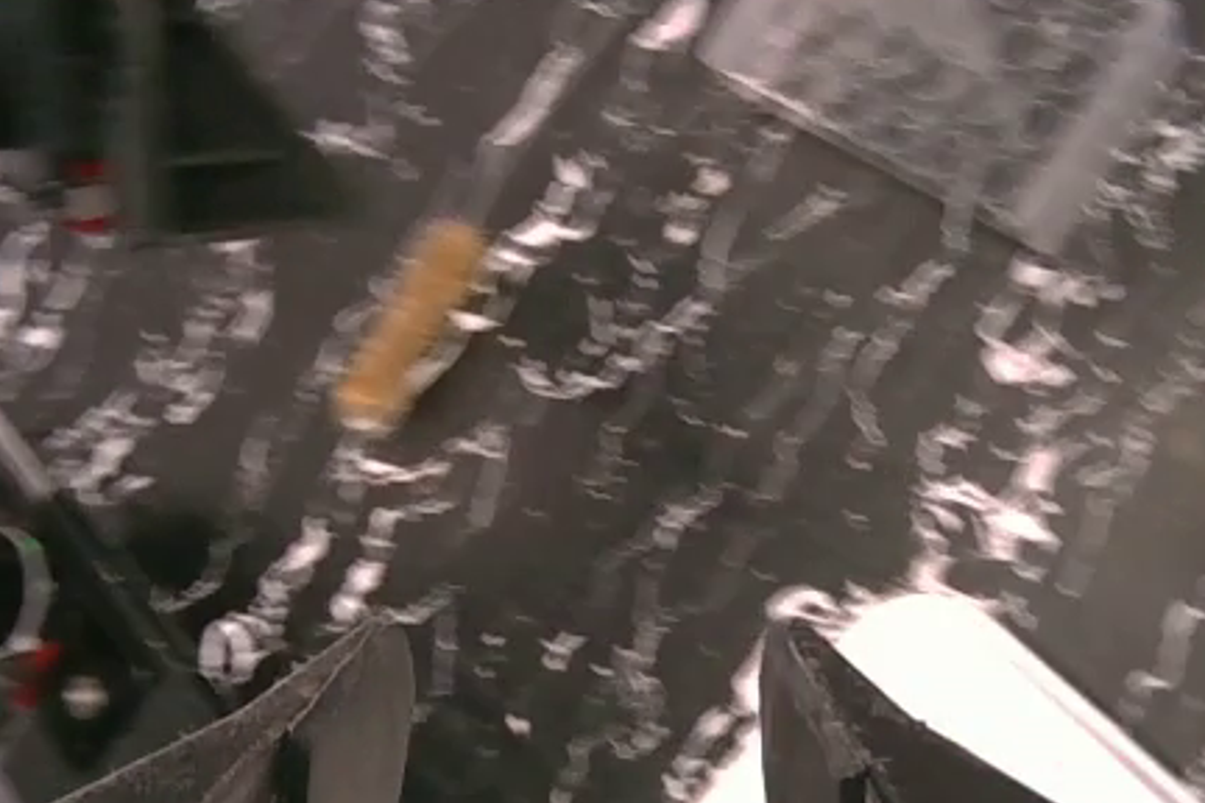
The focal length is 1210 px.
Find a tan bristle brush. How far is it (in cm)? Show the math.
Pixel: (380, 383)
Edges: (356, 429), (471, 225)
Size in pixels = √((471 - 356)² + (429 - 225)²) = 234 px
Real size ≈ 10.0 cm
Depth = focal length · real size / size in pixels = 1210 · 10.0 / 234 = 51.7 cm
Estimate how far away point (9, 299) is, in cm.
64.2
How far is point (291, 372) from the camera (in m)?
0.540
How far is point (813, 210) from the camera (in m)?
0.431
